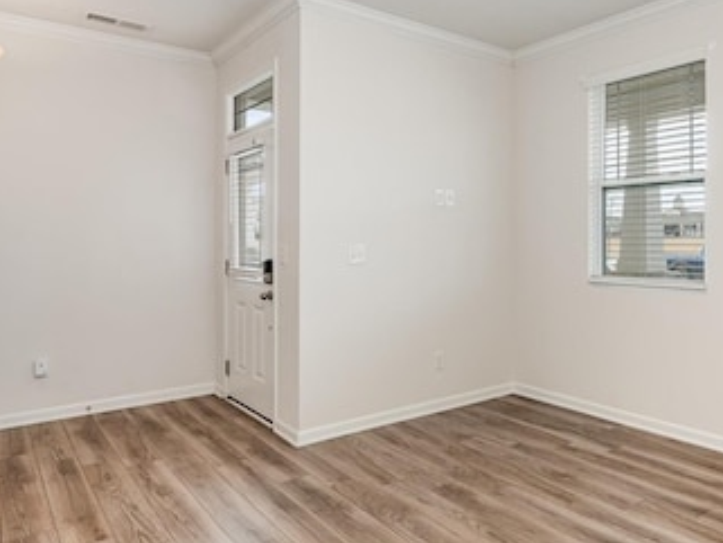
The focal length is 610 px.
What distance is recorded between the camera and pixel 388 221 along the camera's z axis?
13.8 ft

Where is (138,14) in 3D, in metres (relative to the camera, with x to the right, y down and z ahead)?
(-1.41, -1.70, 4.38)

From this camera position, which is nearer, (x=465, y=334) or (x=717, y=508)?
(x=717, y=508)

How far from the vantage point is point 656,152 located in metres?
3.69

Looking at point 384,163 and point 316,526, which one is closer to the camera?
point 316,526

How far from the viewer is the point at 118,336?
4981mm

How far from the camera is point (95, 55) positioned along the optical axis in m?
4.84

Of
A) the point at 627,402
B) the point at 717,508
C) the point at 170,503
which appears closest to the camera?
the point at 717,508

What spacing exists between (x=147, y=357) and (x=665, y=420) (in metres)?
3.78

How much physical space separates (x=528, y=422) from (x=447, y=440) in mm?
639

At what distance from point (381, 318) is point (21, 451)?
2240mm

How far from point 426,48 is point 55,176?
2745 millimetres

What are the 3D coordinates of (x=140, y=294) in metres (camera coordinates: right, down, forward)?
(-1.59, 0.16, 5.05)

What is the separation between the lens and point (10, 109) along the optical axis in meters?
4.64

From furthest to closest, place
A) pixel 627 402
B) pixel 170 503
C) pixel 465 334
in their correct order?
pixel 465 334 > pixel 627 402 > pixel 170 503

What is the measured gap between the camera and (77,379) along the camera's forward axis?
488 cm

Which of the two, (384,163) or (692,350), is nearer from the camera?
(692,350)

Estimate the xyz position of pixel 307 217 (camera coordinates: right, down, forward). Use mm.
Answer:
(-295, -337, 3915)

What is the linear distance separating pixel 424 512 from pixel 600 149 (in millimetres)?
2699

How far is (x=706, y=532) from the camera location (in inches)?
95.0

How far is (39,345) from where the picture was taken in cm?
476

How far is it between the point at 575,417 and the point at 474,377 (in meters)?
0.85

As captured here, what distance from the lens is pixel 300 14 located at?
12.6ft
